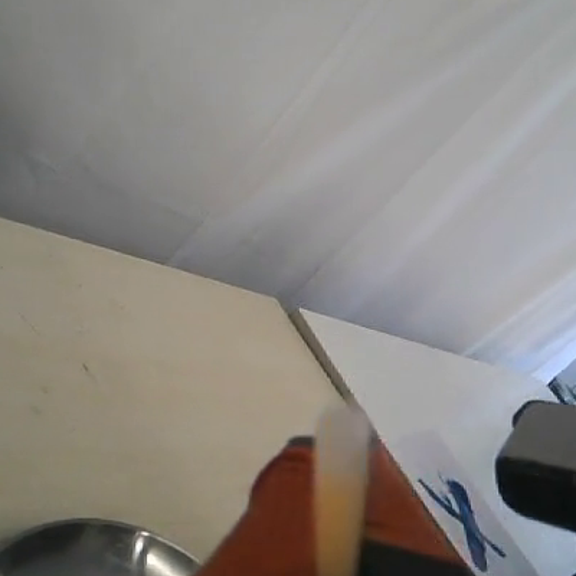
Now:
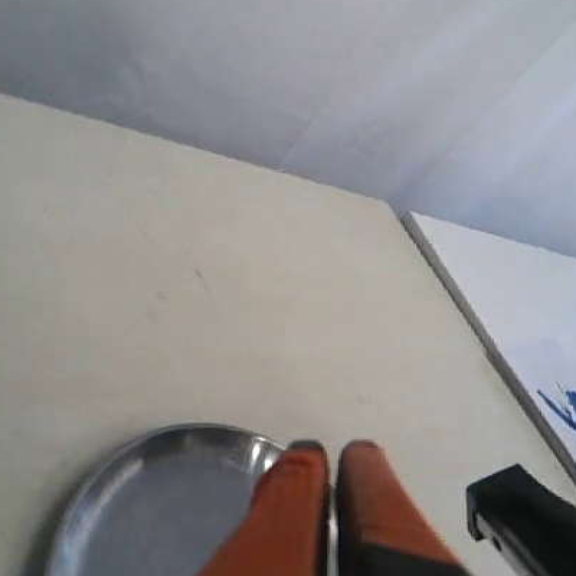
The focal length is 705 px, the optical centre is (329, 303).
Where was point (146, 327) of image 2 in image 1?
[30, 421]
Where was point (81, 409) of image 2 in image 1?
out of view
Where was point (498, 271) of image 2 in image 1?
[383, 365]
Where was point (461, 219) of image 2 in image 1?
[348, 315]
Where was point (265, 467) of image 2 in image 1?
[150, 562]
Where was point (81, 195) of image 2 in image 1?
out of view
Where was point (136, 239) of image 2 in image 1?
[23, 332]
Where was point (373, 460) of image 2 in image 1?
on the gripper
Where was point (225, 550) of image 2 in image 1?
on the gripper
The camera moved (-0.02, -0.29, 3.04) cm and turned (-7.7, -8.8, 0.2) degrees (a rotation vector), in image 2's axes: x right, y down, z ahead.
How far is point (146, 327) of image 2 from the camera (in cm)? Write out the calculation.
In image 1: (30, 421)
Lens distortion: small
With the camera's turn undone = (30, 421) rotated by (7.7, 8.8, -0.2) degrees = (154, 322)
Parallax in x = 154 - 146 = 8 px, too small to triangulate
Estimated depth: about 50.5 cm
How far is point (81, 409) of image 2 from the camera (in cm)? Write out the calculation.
In image 1: out of view, so can't triangulate
Estimated depth: about 42.2 cm
